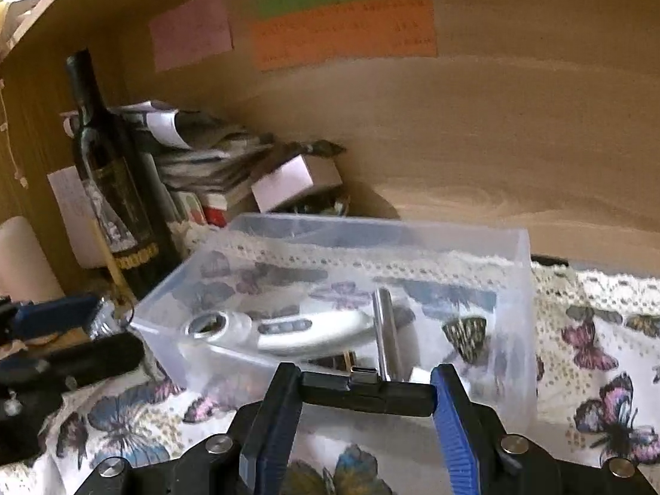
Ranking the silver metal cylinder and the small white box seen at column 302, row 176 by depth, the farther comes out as the small white box.
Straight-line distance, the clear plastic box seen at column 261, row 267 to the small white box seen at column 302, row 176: 10.2cm.
